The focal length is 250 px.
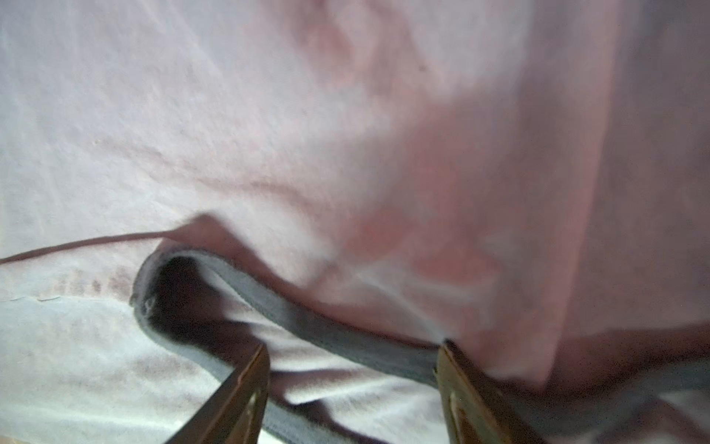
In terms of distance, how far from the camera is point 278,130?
0.095m

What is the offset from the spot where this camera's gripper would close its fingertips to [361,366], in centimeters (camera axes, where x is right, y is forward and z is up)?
(0.6, 1.2, -1.0)

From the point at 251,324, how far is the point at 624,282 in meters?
0.142

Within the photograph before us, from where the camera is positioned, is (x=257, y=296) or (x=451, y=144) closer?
(x=451, y=144)

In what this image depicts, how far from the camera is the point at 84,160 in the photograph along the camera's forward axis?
11.7 cm

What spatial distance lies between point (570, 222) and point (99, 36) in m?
0.194

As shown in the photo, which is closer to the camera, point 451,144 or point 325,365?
point 451,144

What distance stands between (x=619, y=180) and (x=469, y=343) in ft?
0.225

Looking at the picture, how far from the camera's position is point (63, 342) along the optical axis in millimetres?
136

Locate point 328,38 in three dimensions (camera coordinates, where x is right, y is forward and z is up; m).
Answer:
(-0.008, 0.087, 0.058)

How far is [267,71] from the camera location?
0.301ft

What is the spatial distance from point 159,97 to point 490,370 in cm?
16.7

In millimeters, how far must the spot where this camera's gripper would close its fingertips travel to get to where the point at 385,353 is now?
16

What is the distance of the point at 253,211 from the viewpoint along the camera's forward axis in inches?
3.95

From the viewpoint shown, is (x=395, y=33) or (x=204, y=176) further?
(x=204, y=176)

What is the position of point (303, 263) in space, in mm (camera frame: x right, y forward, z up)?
(-19, 102, -18)

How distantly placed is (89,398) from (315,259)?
6.46 inches

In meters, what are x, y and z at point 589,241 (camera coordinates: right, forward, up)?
(0.078, 0.081, -0.008)

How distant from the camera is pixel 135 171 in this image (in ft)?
0.364

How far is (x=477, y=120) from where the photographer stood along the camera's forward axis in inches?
3.23

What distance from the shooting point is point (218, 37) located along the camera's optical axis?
9.4 cm

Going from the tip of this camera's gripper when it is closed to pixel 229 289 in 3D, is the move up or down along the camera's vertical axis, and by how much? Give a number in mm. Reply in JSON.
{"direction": "up", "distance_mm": 20}

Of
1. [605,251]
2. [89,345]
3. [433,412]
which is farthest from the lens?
[89,345]

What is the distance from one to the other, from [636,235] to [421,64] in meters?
0.084

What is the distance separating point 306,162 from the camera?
95mm

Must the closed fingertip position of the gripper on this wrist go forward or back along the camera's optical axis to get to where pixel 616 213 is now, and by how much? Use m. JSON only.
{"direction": "back", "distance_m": 0.017}

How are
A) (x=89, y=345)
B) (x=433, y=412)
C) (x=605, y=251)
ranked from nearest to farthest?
(x=605, y=251) → (x=433, y=412) → (x=89, y=345)
